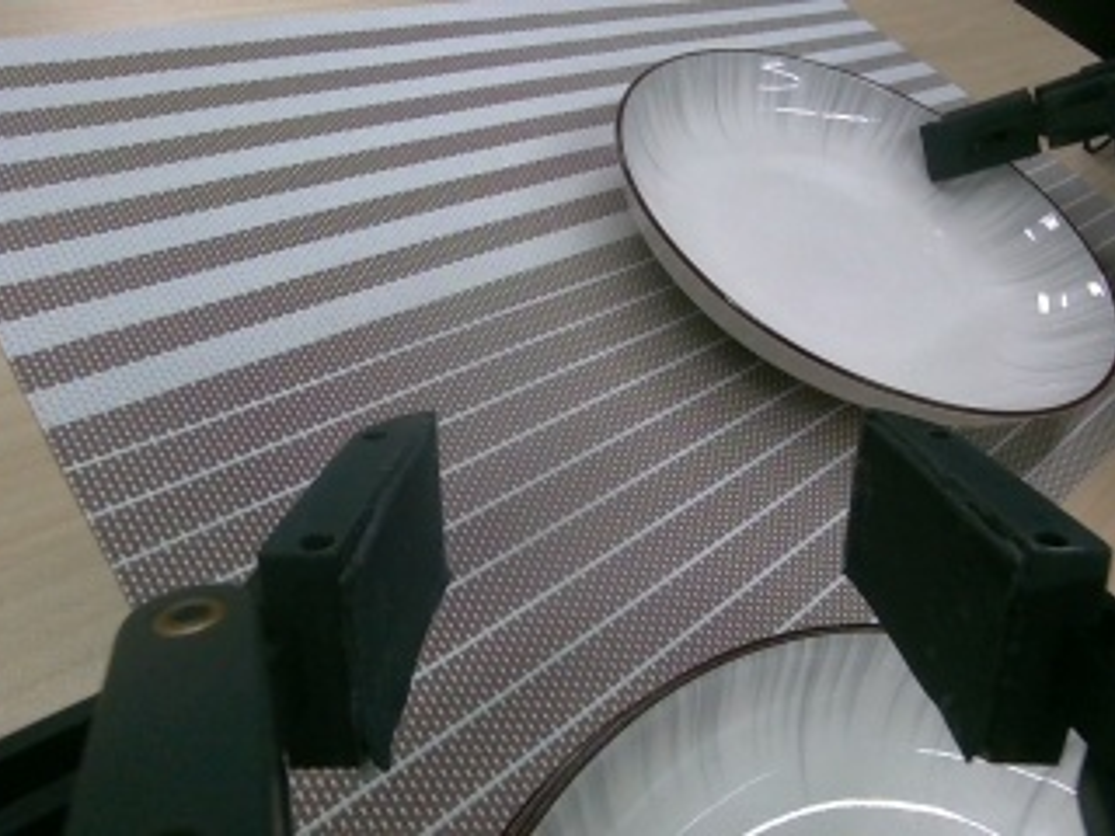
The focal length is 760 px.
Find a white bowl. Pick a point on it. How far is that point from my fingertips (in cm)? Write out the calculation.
Where the fingertips would meet: at (639, 467), depth: about 11.4 cm
White bowl: at (911, 287), depth: about 27.6 cm
Forward = object depth - fingertip depth = 27.6 - 11.4 = 16.2 cm
Right of the fingertips: about 11.3 cm
Down from the fingertips: about -5.5 cm
Straight-line distance = sqrt(forward^2 + right^2 + down^2) = sqrt(16.2^2 + 11.3^2 + (-5.5)^2) = 20.5 cm
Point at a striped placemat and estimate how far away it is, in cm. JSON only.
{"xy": [294, 238], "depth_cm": 21.6}
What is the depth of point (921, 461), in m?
0.09
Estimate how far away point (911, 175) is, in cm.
30.8
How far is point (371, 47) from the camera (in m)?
0.28
